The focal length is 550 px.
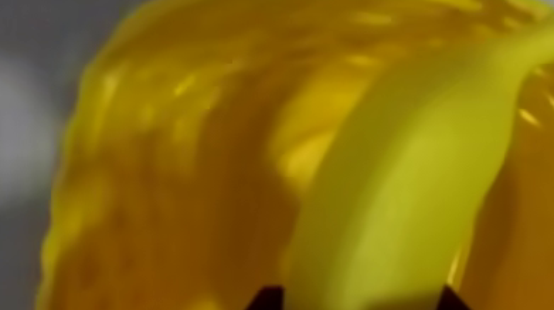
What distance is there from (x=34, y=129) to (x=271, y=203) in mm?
125

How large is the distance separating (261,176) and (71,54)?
0.379 ft

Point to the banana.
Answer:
(401, 225)

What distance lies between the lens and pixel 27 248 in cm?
24.7

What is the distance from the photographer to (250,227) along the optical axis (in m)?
0.227

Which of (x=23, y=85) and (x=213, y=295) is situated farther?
(x=23, y=85)

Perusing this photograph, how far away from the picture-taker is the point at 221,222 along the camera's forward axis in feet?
0.723

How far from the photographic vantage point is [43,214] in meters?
0.247

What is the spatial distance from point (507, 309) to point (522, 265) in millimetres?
22

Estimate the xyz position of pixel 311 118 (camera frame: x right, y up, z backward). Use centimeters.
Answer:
(1.4, 1.5, -22.3)

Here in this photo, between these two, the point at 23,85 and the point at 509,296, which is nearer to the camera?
the point at 509,296

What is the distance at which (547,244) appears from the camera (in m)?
0.201

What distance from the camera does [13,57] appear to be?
0.256 meters

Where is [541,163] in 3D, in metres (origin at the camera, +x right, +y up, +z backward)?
(0.107, -0.002, -0.205)

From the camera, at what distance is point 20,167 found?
0.250 metres

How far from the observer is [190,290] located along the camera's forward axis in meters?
0.213
